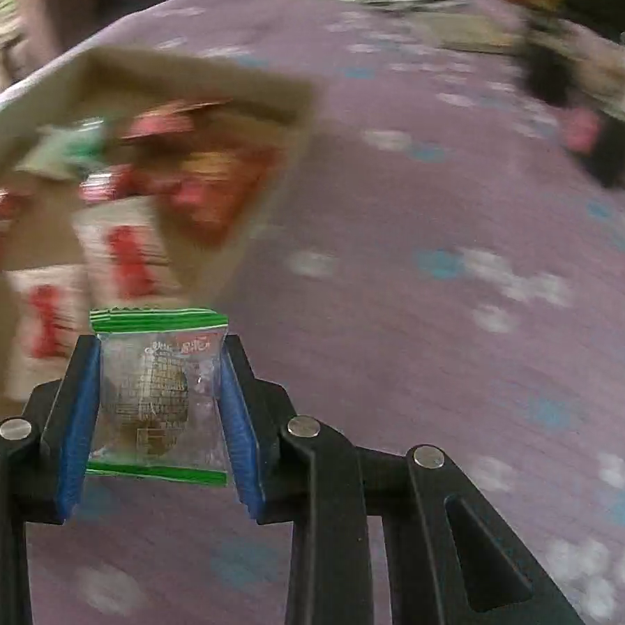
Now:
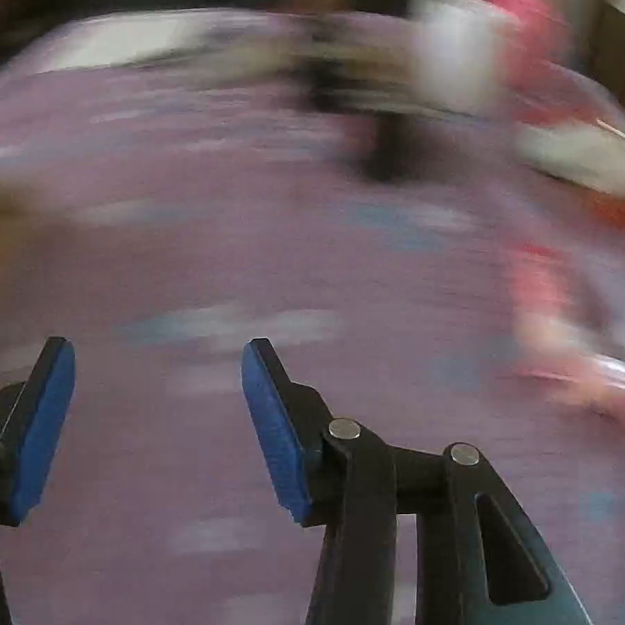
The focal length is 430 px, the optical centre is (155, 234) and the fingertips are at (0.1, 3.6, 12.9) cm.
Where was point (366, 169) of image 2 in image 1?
[587, 166]
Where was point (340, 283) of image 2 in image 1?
[577, 261]
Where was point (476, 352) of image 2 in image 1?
out of view
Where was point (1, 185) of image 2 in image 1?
[265, 78]
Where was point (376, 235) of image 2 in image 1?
[599, 227]
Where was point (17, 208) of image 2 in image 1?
[289, 109]
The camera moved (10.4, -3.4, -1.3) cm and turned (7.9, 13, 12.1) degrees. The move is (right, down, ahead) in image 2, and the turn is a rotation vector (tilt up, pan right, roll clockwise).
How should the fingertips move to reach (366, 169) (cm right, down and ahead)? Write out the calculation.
In image 1: (587, 166)
Lens distortion: too large to triangulate
Depth ≈ 27.5 cm
Right of the camera ≈ 14.9 cm
Down from the camera ≈ -4.6 cm
Offset = (right, down, depth) − fingertips = (14.9, -4.6, 27.5) − (0.1, 3.6, 12.9) = (14.8, -8.2, 14.6) cm
If I closed now, would that point be between the fingertips? no
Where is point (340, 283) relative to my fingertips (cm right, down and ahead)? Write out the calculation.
In image 1: (577, 261)
Lens distortion: too large to triangulate
Depth ≈ 22.3 cm
Right of the camera ≈ 10.3 cm
Down from the camera ≈ 2.7 cm
Offset = (right, down, depth) − fingertips = (10.3, 2.7, 22.3) − (0.1, 3.6, 12.9) = (10.2, -0.9, 9.4) cm
If I closed now, would that point be between the fingertips? no
